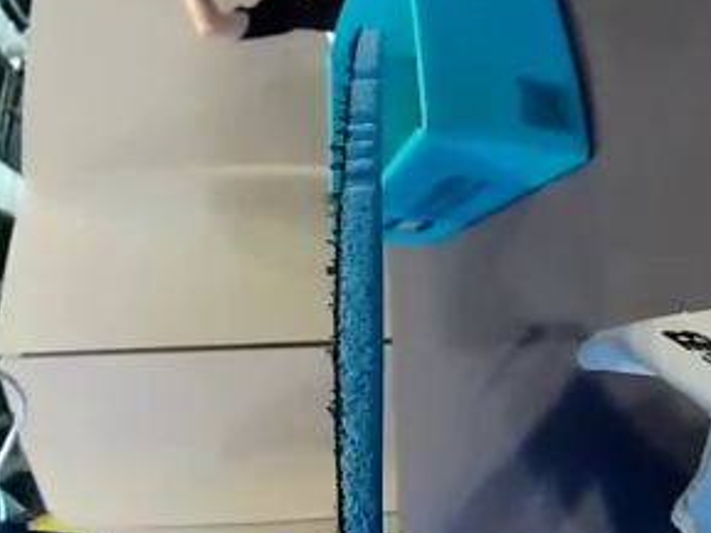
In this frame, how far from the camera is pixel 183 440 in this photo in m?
1.636

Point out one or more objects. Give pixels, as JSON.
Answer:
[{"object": "insole", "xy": [356, 309]}]

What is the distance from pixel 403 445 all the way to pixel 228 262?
1022mm

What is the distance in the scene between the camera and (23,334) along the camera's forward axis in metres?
1.455

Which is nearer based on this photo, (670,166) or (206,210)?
(670,166)

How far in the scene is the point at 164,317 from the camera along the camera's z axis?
157.6cm

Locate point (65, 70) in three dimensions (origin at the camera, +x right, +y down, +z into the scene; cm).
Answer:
(-105.0, -75.9, 160.6)

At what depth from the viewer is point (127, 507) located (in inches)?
65.30

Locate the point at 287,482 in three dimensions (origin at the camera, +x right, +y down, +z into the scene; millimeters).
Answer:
(-253, 781, 1767)

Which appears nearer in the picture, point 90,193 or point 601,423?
point 601,423

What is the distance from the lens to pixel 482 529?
54.2cm

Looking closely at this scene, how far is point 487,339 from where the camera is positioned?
557 millimetres

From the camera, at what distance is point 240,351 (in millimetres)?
1601

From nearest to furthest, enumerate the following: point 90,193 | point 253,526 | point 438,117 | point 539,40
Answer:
point 438,117, point 539,40, point 90,193, point 253,526

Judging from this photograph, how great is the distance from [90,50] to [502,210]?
5.693ft

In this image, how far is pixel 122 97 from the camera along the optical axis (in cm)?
167.2

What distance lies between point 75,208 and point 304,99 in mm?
901

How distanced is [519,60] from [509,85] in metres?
0.028
